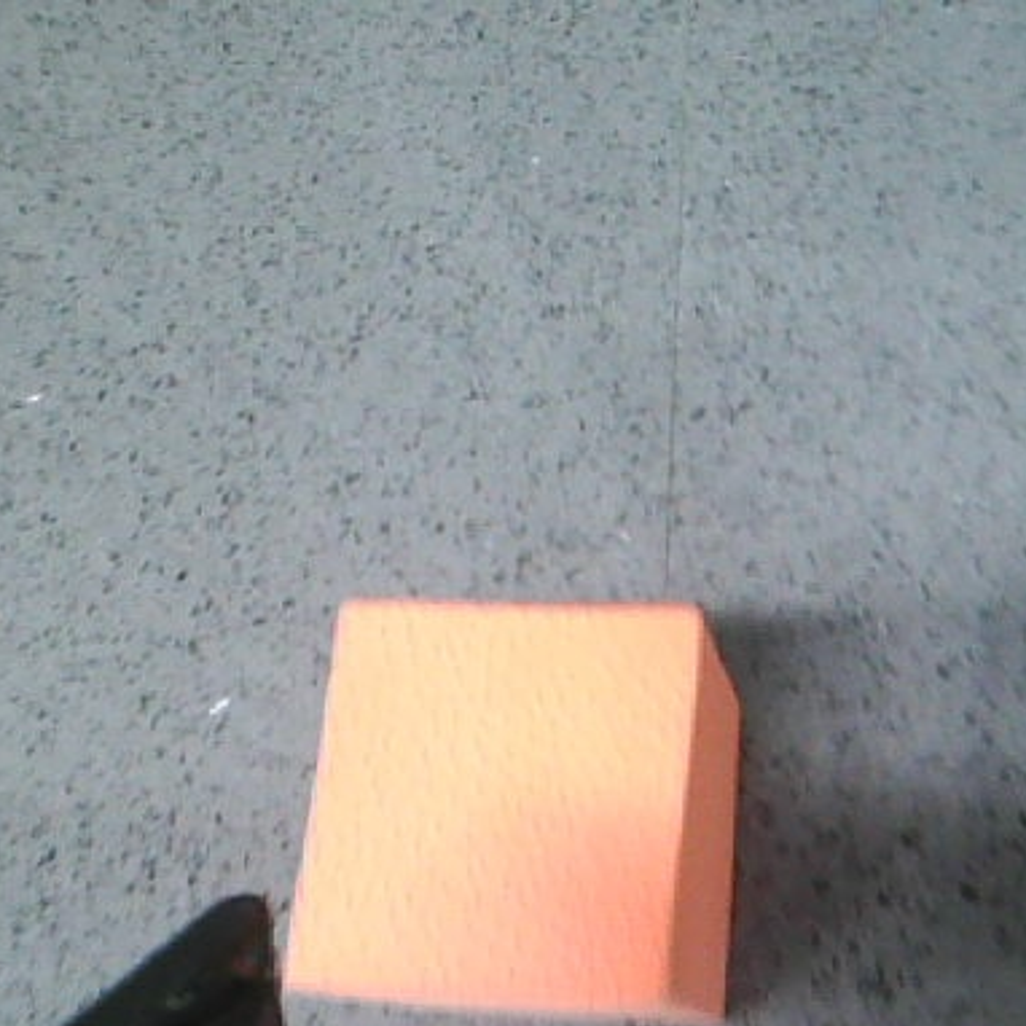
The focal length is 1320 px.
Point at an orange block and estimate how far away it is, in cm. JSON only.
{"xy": [519, 844], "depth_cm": 20.1}
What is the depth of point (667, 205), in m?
0.311
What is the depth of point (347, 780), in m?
0.209
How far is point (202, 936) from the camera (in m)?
0.104
